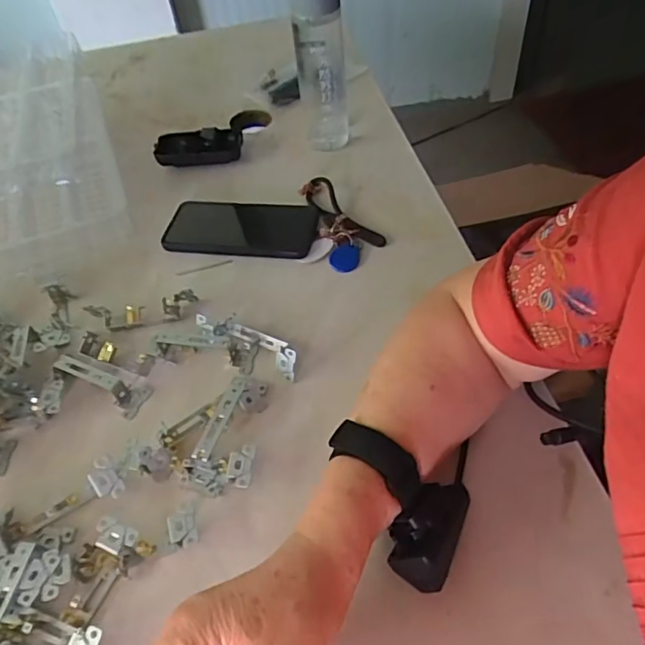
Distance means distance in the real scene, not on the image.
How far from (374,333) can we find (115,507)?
10.50 inches

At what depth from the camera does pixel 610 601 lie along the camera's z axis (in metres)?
0.34

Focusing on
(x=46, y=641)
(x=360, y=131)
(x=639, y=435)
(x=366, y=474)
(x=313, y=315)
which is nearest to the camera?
(x=639, y=435)

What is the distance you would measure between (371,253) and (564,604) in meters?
0.36

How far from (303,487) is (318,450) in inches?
1.25

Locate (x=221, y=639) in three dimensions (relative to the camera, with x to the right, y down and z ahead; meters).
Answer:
(-0.048, 0.151, 0.257)

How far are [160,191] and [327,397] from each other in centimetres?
36.5

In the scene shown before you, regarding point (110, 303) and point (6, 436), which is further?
point (110, 303)

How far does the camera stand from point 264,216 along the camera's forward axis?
0.63 m

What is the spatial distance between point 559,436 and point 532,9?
2.26m

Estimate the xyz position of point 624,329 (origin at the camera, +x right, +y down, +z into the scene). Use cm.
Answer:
(16.1, 0.4, 28.8)

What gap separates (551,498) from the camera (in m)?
0.40

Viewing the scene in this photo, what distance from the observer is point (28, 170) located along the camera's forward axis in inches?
22.43

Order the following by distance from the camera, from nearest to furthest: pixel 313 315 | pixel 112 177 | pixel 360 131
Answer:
pixel 313 315 < pixel 112 177 < pixel 360 131

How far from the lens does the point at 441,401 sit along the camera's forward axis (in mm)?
371

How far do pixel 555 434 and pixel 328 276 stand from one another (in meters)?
0.27

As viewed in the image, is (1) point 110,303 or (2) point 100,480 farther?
(1) point 110,303

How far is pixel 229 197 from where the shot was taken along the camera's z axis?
2.133 feet

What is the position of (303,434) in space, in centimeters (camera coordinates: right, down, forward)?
(-1.5, 9.2, 44.3)

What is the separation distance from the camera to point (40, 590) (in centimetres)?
36.1

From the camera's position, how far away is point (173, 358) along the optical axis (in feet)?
1.65

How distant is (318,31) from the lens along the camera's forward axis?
24.33 inches
